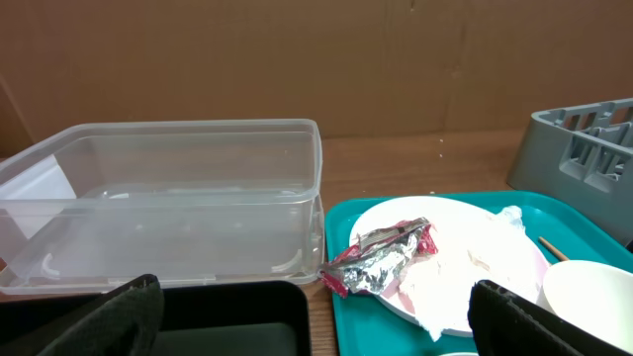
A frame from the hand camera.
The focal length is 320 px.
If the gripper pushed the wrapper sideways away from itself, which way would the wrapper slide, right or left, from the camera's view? right
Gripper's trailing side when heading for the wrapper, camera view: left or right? left
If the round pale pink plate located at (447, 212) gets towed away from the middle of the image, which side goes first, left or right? right
